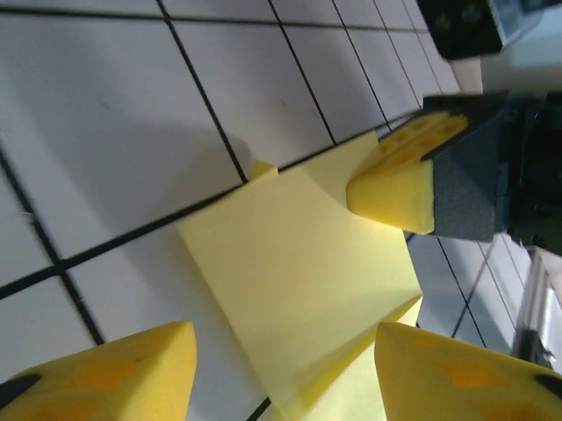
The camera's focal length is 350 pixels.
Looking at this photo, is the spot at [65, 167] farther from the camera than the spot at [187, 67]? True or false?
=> false
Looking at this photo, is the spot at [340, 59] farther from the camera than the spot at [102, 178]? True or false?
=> true
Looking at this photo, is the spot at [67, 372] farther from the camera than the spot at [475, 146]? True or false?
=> false
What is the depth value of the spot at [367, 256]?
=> about 17.1 centimetres
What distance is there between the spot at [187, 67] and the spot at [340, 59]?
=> about 16.8 centimetres
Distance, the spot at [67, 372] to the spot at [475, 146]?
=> about 15.5 centimetres
